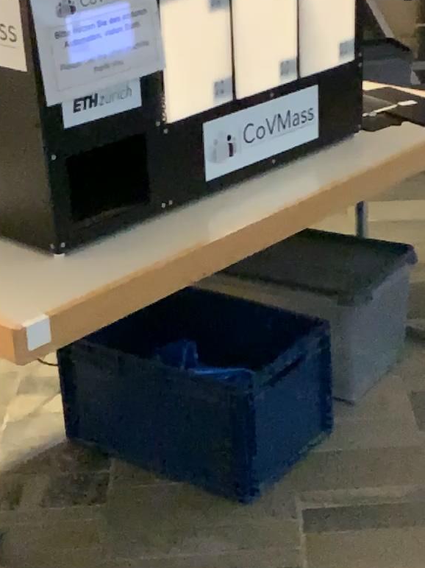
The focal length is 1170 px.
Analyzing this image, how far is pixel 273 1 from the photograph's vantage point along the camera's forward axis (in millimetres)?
2581

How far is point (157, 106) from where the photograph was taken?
2391 millimetres

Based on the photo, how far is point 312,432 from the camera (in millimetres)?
2958

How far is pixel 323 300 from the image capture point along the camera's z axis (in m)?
3.10

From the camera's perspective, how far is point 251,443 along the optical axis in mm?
2735

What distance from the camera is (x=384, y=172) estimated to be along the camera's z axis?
272 centimetres

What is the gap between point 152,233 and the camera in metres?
2.35

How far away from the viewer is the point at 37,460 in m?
3.02

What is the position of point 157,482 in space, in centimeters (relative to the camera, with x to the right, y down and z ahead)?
(-13, 48, 289)

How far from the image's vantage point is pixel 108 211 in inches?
93.3
